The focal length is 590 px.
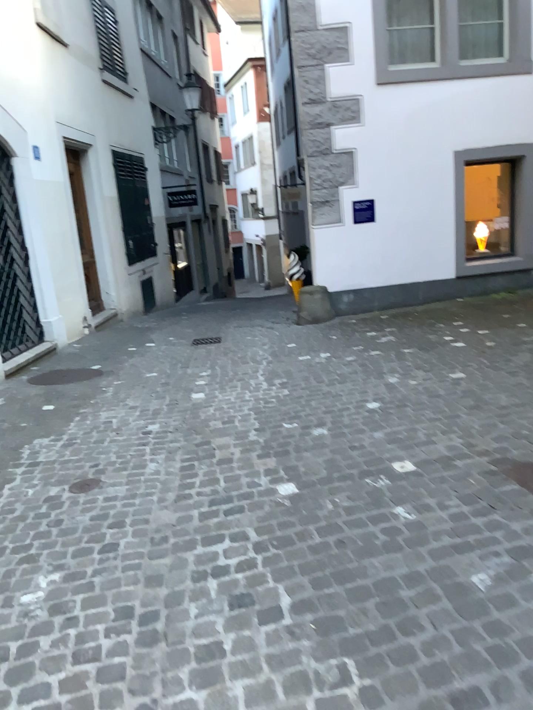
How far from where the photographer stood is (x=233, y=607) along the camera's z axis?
205 centimetres

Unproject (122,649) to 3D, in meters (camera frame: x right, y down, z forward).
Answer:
(-0.46, 0.98, 1.91)

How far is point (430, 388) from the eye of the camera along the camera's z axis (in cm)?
409

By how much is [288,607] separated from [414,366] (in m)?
3.00

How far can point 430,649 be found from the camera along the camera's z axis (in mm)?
1725

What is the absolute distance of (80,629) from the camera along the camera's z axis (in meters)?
2.02

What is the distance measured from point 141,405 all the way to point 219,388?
25.4 inches

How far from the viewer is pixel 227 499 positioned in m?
2.87

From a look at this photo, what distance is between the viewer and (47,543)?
103 inches

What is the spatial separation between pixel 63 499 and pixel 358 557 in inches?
63.0

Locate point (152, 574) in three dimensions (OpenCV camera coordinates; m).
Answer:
(-0.44, 0.89, 2.32)

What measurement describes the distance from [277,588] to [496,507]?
98cm

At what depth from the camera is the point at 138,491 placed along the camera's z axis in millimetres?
3066

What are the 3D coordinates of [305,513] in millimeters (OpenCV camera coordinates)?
(177, 734, 2619)

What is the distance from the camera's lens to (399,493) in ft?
8.73

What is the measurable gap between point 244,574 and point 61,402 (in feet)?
9.93

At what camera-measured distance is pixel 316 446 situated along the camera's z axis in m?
3.36

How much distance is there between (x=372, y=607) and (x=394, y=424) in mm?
1679
